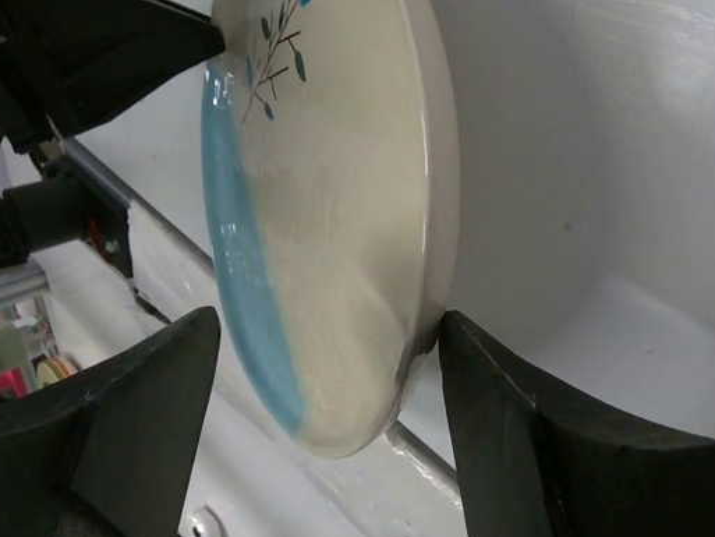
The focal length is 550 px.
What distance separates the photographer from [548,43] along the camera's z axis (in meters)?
0.154

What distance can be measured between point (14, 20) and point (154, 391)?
16.8 cm

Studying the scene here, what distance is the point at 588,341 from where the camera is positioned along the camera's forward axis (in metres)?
0.179

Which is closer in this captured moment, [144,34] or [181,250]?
[144,34]

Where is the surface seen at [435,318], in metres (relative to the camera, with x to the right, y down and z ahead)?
(0.021, 0.013, 0.146)

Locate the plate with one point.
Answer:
(335,186)

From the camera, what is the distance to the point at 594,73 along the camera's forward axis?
0.148m

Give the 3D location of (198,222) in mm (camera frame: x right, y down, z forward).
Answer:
(-108, -31, 369)

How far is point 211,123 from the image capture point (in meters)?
0.272

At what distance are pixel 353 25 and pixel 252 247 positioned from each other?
126 mm

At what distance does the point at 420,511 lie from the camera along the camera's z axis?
28.5 centimetres

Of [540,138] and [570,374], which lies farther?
[570,374]

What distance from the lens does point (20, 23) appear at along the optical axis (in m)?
0.191

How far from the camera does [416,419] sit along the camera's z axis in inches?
10.43

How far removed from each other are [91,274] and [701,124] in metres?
0.637

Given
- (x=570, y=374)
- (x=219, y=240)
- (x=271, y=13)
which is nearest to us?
(x=570, y=374)

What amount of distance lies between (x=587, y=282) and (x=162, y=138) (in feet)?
0.973

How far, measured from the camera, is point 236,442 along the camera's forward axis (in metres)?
0.462
